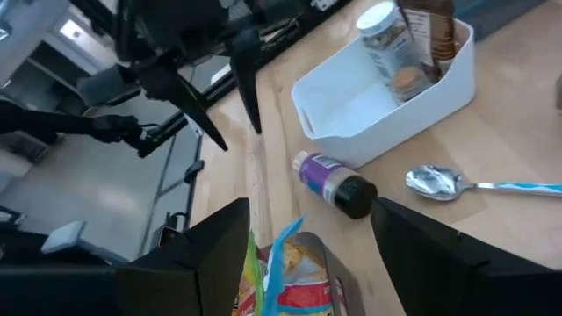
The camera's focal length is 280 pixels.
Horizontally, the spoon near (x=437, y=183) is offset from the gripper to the right.
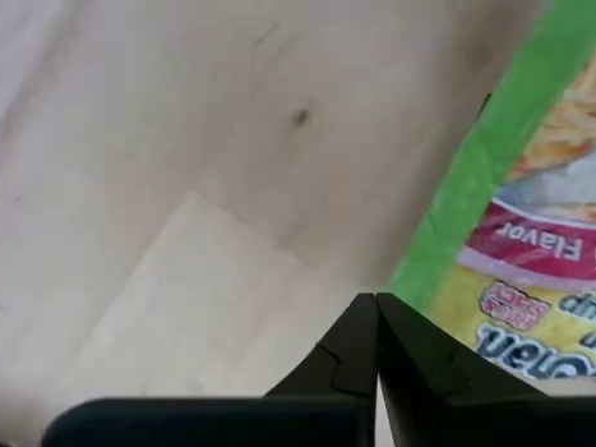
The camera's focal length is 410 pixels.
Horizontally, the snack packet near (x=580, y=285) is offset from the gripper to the right.
